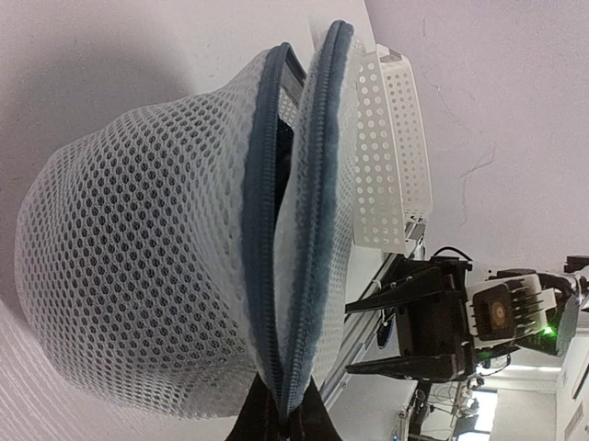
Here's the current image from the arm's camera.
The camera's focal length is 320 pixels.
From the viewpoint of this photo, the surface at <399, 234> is 16 inches away.
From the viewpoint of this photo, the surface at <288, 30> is 13 inches away.
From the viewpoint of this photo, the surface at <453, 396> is 103 inches away.
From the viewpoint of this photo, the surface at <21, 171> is 5 inches away.
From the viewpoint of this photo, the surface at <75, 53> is 6 inches away.
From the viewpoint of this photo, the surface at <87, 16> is 6 inches away.
